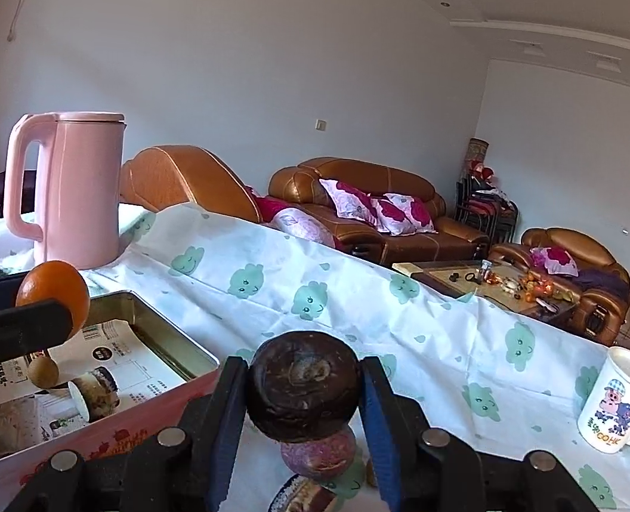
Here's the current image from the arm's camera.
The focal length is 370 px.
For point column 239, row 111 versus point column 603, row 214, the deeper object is point column 603, row 214.
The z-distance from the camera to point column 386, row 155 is 3.51 meters.
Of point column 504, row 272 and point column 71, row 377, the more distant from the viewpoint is point column 504, row 272.
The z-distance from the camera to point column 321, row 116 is 2.93 meters.
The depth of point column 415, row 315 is 0.44 meters.
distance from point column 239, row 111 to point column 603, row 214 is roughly 3.83 meters
